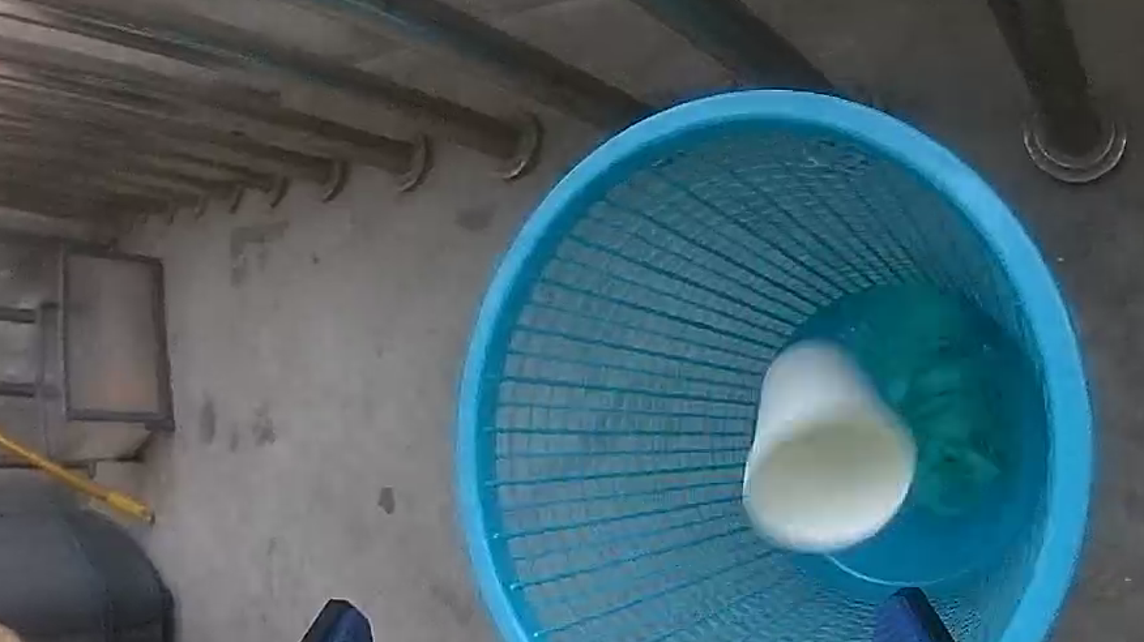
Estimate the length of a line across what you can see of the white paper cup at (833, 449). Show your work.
True span ≈ 9.8 cm
Edge pixels: (812, 552), (852, 361)
Span in the image = sqrt((852 - 812)^2 + (552 - 361)^2) = 195 px
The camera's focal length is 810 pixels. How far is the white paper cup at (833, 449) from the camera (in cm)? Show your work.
Depth = focal length * true span / span in the image = 810 * 9.8 / 195 = 40.7 cm
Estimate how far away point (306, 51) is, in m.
0.50
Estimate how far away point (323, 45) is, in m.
0.52
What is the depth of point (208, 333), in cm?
104.8
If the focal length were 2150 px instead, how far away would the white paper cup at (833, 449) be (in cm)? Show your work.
Depth = focal length * true span / span in the image = 2150 * 9.8 / 195 = 108.1 cm
